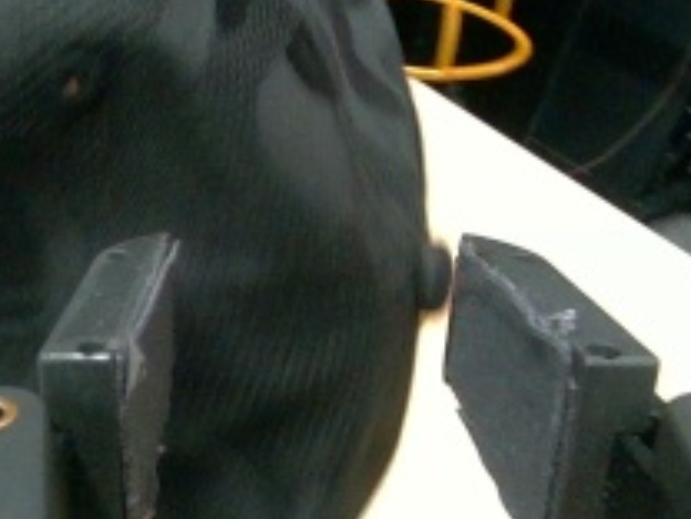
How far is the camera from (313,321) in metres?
0.133

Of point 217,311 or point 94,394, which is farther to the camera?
point 217,311

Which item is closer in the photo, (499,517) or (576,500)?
(576,500)

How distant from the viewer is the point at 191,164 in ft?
0.408

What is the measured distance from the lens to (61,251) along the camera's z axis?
0.124m

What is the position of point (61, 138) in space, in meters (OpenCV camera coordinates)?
(-0.049, -0.021, 0.118)

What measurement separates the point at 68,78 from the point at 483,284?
74 mm

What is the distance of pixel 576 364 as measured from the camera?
7.6cm

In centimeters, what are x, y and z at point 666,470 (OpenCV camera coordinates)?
(2.8, 1.9, 6.8)

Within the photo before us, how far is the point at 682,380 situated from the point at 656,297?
0.087m

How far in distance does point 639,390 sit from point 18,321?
0.330 feet

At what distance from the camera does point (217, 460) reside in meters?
0.127

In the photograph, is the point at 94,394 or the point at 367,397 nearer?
the point at 94,394

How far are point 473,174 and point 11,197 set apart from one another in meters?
0.573

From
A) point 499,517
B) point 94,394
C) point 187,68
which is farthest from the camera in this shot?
point 499,517

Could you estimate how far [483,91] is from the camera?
1797 mm

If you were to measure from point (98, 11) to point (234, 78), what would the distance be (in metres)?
0.026

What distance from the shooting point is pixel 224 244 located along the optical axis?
0.414ft

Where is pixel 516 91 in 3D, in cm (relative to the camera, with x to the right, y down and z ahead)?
(38.8, -39.0, 174.8)

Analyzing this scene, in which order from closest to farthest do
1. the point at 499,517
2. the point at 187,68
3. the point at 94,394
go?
the point at 94,394 → the point at 187,68 → the point at 499,517

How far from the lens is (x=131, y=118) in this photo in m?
0.121

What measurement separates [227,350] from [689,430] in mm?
73

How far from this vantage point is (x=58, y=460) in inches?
2.48
